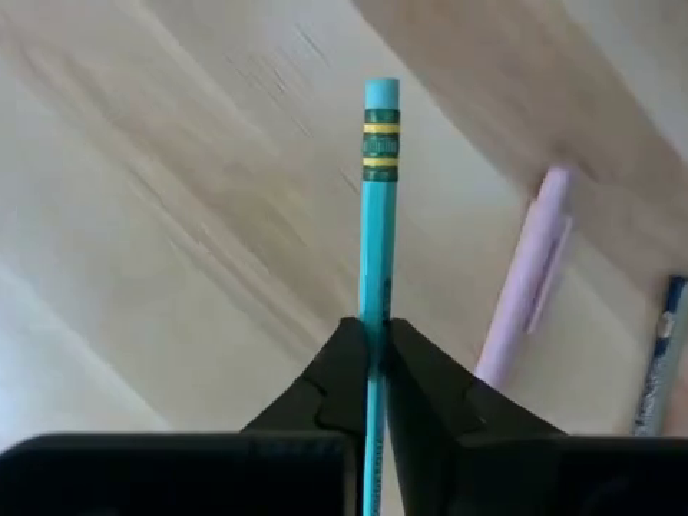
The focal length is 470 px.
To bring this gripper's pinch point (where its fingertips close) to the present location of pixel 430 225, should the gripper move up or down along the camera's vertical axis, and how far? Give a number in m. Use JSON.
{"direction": "up", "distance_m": 0.030}

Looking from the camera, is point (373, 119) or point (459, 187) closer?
point (373, 119)

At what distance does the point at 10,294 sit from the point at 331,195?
0.112 metres

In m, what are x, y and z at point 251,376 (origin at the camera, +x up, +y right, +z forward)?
(-0.040, -0.031, 0.155)

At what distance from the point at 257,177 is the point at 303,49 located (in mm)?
40

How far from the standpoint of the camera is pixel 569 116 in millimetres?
138

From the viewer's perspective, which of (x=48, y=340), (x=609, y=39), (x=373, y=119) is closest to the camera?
(x=373, y=119)

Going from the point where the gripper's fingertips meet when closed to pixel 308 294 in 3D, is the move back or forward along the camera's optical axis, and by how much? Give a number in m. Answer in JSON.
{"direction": "forward", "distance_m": 0.040}

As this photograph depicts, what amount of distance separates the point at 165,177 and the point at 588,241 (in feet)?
0.437

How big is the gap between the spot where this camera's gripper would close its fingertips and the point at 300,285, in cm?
4.7

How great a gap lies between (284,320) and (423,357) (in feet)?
0.248

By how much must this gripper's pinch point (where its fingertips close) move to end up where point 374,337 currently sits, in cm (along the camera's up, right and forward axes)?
(0.4, -0.3, -1.4)

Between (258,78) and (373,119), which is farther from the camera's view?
(258,78)

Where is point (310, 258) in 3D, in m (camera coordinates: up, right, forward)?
(0.000, -0.011, 0.147)

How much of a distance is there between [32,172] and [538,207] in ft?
0.518

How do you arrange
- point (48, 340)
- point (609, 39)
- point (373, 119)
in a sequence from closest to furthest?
point (373, 119) → point (609, 39) → point (48, 340)

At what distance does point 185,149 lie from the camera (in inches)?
5.62

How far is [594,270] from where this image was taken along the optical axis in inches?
5.73

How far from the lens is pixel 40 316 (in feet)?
0.502

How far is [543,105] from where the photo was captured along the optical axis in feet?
0.452

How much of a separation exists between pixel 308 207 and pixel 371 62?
0.047m

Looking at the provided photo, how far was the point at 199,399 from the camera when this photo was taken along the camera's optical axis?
156mm

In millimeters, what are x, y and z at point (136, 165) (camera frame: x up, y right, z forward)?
(29, -65, 144)

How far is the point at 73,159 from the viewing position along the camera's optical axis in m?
0.144

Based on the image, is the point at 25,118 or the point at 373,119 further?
the point at 25,118

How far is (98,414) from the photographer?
6.24 inches

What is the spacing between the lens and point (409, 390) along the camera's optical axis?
0.250 ft
